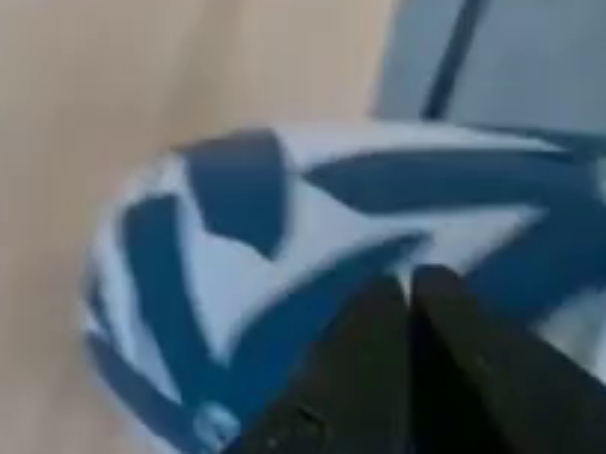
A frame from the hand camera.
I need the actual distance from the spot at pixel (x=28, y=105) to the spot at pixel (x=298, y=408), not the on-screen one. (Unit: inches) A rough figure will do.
4 inches
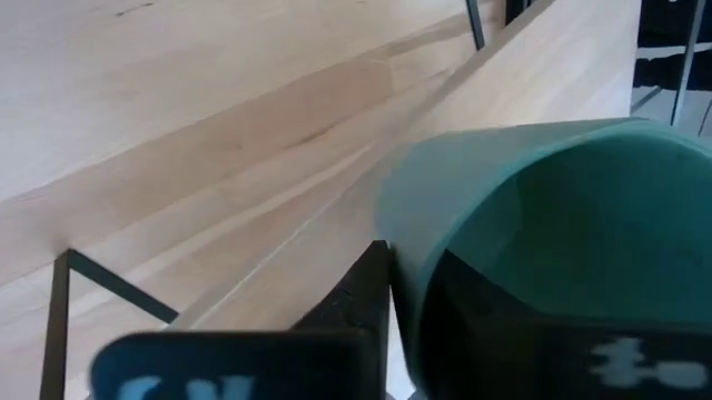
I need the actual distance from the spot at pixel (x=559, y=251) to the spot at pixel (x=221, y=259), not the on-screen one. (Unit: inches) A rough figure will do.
10 inches
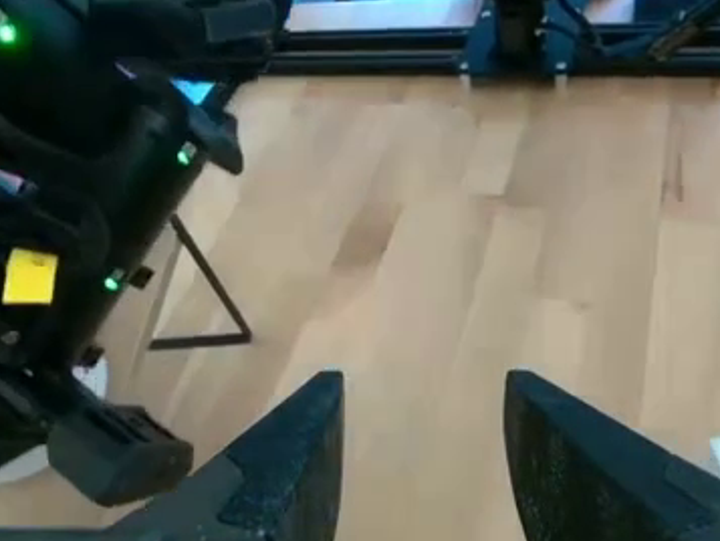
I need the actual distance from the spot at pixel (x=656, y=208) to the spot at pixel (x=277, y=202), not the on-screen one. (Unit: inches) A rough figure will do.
15 inches
